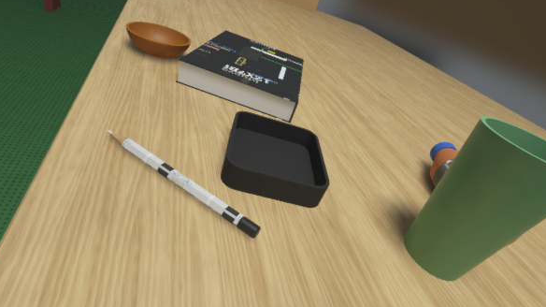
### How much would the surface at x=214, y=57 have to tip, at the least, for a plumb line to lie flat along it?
90°.

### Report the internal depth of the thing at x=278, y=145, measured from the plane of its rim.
19 mm.

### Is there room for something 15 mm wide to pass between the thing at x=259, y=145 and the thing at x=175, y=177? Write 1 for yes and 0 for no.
1

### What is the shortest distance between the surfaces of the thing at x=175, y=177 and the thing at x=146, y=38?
179 mm.

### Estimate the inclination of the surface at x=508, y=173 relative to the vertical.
5°.

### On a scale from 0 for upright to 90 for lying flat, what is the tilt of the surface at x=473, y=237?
5°.

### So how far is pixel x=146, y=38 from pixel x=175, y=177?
237 mm.

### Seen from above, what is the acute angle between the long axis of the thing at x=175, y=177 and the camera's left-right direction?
29°.

